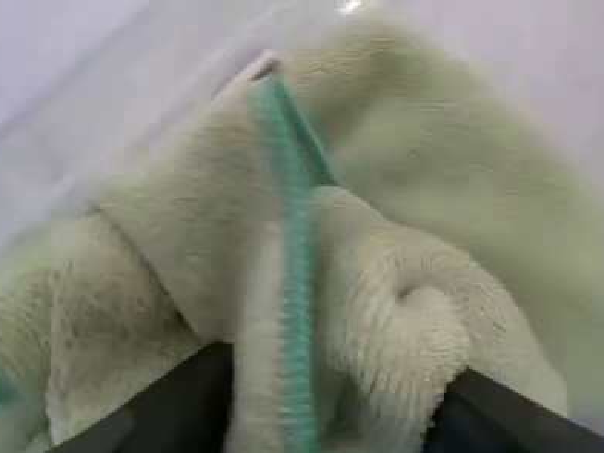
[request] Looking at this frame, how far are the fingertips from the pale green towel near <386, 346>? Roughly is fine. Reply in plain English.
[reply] Right now, the pale green towel near <386, 346> is 3 cm from the gripper tips.
